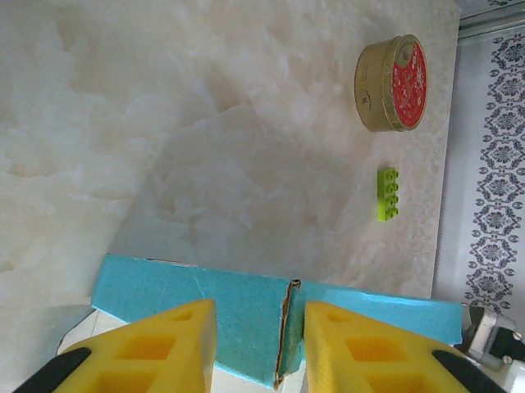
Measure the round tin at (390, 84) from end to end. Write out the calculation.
Real span: about 8.9 cm
Endpoints: (390, 40), (390, 129)
Apparent span = 129 - 40 = 89 px
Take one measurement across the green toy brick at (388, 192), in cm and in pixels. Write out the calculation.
Real span: about 6.4 cm
Endpoints: (388, 168), (388, 220)
Apparent span = 220 - 168 = 52 px
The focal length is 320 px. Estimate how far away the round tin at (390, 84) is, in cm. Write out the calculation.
Distance = focal length * real span / apparent span = 320 * 8.9 / 89 = 32.0 cm
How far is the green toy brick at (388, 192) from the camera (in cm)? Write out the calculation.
Distance = focal length * real span / apparent span = 320 * 6.4 / 52 = 39.4 cm
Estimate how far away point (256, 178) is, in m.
0.251
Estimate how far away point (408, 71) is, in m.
0.337
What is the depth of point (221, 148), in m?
0.225
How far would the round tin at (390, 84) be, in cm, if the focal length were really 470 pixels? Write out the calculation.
Distance = focal length * real span / apparent span = 470 * 8.9 / 89 = 47.0 cm
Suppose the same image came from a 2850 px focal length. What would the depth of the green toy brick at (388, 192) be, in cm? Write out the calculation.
Distance = focal length * real span / apparent span = 2850 * 6.4 / 52 = 350.8 cm
